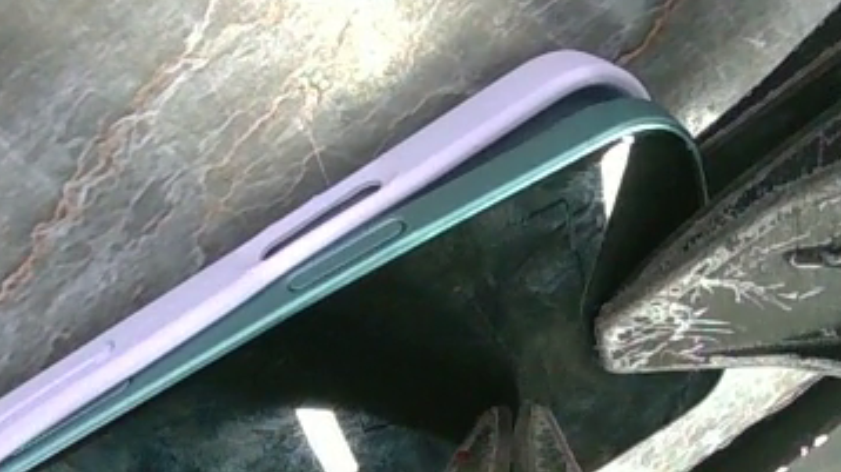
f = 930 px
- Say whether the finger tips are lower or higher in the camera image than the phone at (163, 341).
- lower
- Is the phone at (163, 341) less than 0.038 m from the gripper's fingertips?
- no
